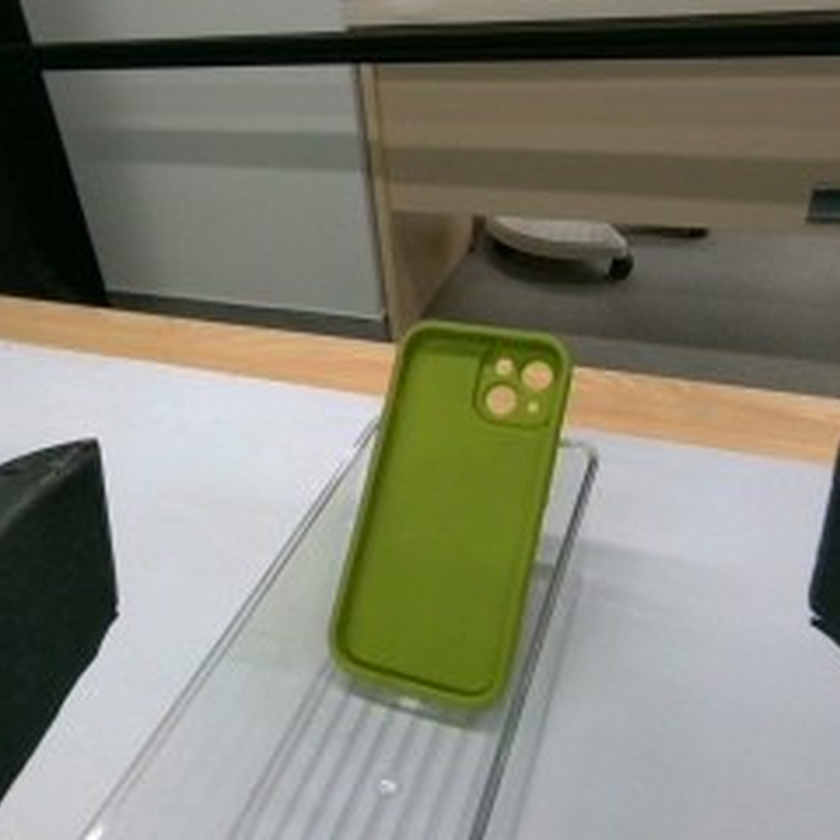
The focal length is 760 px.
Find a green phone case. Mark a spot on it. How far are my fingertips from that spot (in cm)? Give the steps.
Where the fingertips would meet: pixel (453, 463), depth ≈ 11.2 cm
Green phone case: pixel (449, 519), depth ≈ 31.5 cm
Forward = object depth - fingertip depth = 31.5 - 11.2 = 20.3 cm
Right of the fingertips ≈ 1.4 cm
Down from the fingertips ≈ 3.5 cm
Distance = sqrt(forward^2 + right^2 + down^2) = sqrt(20.3^2 + 1.4^2 + 3.5^2) = 20.6 cm
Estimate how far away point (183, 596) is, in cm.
36.1
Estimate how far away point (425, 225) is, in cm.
178.7
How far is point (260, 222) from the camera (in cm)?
168.7
